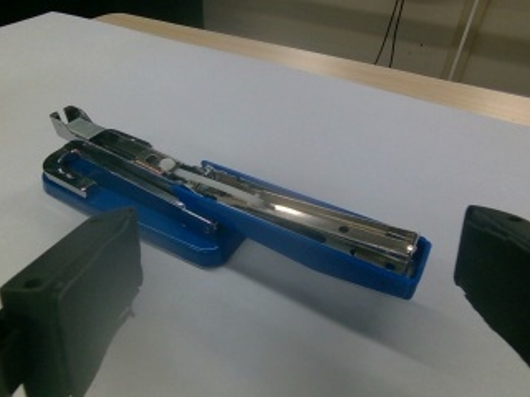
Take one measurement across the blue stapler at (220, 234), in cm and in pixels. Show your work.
Real size ≈ 4.7 cm
Endpoints: (209, 267), (243, 174)
Size in pixels = √((243 − 209)² + (267 − 174)²) = 99 px
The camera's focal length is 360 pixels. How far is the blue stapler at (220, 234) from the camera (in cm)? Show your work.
Distance = focal length × real size / size in pixels = 360 × 4.7 / 99 = 17.1 cm
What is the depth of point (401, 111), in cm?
28.1
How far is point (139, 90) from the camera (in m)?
0.32
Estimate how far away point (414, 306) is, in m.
0.16
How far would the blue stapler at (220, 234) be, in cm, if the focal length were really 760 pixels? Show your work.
Distance = focal length × real size / size in pixels = 760 × 4.7 / 99 = 36.1 cm
